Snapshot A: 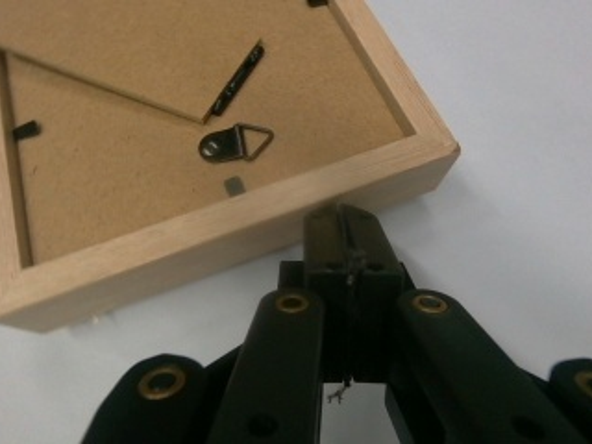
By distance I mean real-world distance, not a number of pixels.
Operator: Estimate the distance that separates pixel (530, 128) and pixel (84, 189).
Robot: 15.2 centimeters.
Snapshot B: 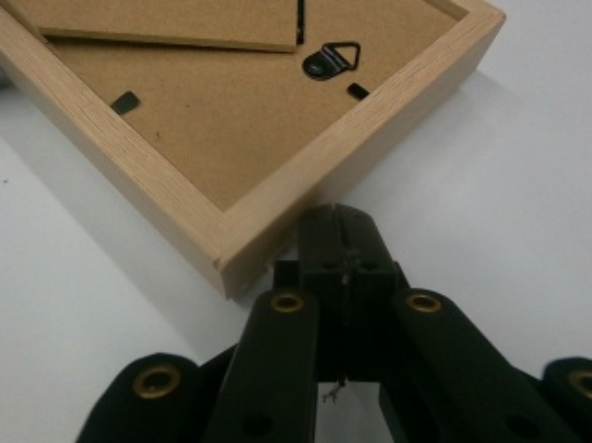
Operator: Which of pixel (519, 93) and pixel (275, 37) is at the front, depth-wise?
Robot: Pixel (275, 37).
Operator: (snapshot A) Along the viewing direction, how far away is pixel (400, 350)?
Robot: 7.0 centimeters.
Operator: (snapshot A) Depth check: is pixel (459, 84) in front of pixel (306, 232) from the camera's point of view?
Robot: No.
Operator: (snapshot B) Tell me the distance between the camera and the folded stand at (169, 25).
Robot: 11.3 centimeters.
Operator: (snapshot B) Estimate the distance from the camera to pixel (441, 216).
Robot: 12.5 centimeters.
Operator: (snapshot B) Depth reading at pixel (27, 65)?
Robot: 10.1 centimeters.
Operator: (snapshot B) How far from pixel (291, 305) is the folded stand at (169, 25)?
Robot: 9.0 centimeters.
